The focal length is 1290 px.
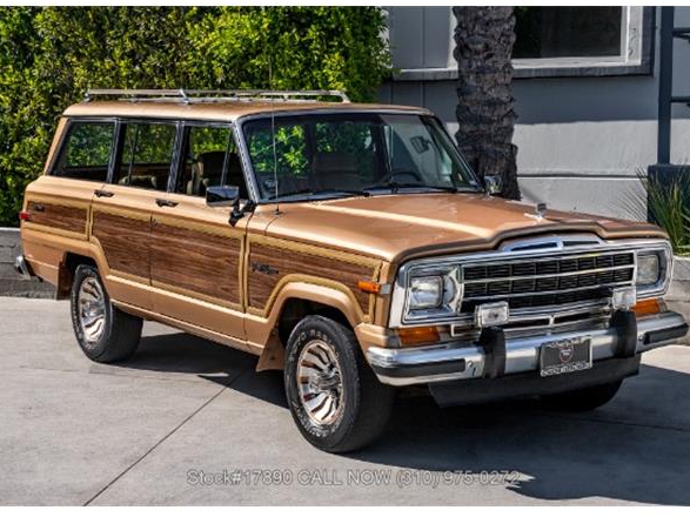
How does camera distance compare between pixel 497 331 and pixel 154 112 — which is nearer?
pixel 497 331

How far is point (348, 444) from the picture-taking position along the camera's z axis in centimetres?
668

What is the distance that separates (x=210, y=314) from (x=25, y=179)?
541cm

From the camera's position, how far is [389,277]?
6206 mm

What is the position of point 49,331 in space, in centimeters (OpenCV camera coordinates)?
(-232, 58, 1017)

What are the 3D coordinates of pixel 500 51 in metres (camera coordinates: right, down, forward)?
(1.21, -1.62, 10.10)

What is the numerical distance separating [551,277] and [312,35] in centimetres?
544

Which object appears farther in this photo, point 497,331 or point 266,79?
point 266,79

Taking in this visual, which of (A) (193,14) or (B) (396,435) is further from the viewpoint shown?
(A) (193,14)

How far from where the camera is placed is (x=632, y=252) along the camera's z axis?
6970mm

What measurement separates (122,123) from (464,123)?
287 cm

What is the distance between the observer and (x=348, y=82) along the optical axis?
11.6 meters

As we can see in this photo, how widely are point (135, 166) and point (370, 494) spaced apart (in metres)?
3.41

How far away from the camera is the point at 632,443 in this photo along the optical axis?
23.2 feet

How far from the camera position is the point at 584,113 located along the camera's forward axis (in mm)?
12763

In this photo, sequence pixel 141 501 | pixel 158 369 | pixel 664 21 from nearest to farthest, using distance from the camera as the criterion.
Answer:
pixel 141 501 < pixel 158 369 < pixel 664 21

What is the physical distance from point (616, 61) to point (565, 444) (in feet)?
21.2

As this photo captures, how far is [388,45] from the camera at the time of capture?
1314cm

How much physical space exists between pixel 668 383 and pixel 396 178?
2260 mm

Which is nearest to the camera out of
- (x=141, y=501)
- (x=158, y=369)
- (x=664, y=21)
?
(x=141, y=501)

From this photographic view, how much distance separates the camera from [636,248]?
6.98m

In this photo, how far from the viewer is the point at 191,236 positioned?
781 cm

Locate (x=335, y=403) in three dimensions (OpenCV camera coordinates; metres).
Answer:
(-0.05, 0.76, 6.77)
